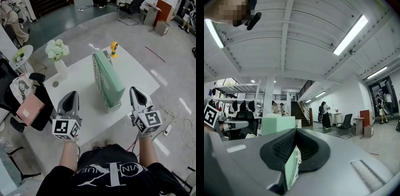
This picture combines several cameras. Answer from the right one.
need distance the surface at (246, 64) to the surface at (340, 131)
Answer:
474 cm
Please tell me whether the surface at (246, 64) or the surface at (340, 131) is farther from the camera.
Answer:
The surface at (340, 131)
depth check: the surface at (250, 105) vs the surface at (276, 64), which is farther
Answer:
The surface at (276, 64)
